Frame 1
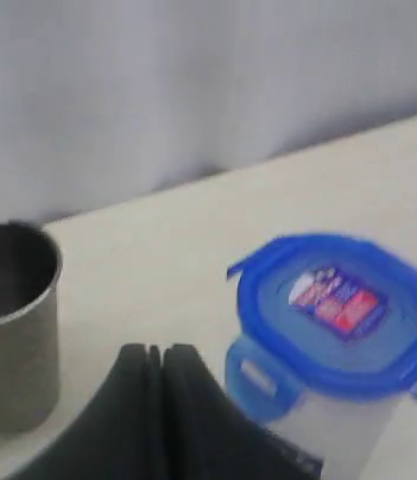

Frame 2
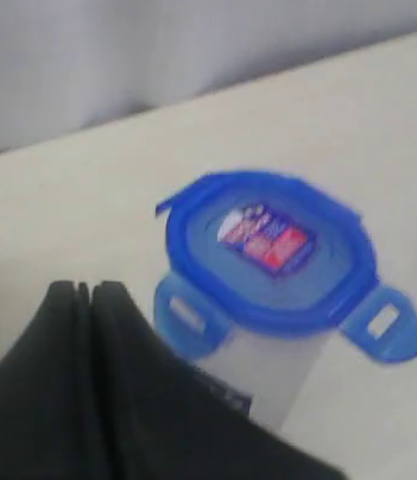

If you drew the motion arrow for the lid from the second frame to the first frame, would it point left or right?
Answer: right
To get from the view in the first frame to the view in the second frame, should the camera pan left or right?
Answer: right
